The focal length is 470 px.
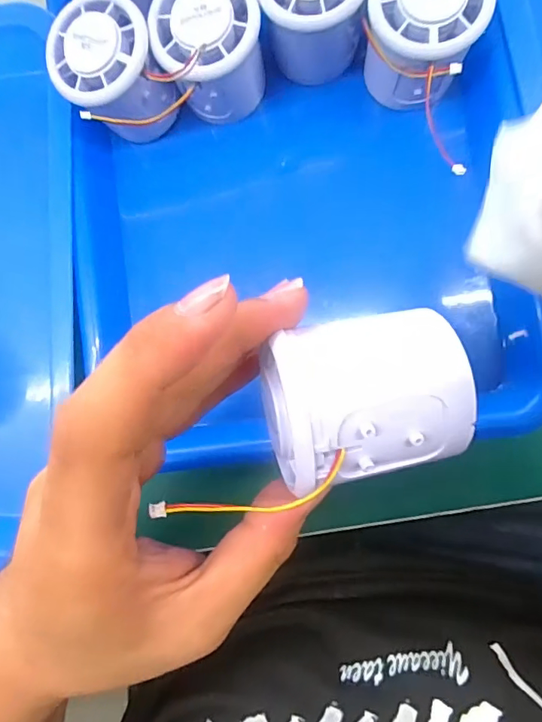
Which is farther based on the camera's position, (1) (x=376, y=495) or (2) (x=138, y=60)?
(1) (x=376, y=495)

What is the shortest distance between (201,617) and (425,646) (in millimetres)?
184

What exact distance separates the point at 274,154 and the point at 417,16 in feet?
0.359

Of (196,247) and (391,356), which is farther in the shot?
(196,247)

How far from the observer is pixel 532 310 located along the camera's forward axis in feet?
0.804

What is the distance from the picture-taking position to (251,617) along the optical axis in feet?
1.022

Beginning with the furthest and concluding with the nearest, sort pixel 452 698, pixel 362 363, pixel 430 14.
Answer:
pixel 452 698
pixel 430 14
pixel 362 363

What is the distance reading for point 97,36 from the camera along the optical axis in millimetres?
230

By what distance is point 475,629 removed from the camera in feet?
0.932

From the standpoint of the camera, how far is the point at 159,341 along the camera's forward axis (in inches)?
4.05

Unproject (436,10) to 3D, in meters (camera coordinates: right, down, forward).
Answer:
(0.076, -0.161, 0.215)

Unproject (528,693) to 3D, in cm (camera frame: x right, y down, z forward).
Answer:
(13.9, 18.0, 26.3)

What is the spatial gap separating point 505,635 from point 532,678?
2.3 centimetres

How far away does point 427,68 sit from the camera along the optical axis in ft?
0.747

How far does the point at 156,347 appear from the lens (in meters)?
0.103

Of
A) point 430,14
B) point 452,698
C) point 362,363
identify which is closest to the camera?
point 362,363

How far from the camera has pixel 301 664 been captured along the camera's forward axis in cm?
28.3

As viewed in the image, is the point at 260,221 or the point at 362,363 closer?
the point at 362,363

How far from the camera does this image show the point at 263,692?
0.276m

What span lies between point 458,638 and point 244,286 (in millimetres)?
251

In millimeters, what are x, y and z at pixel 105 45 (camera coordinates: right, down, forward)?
(-83, -157, 230)

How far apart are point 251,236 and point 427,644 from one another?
27.0cm

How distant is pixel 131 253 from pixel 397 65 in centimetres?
17.8
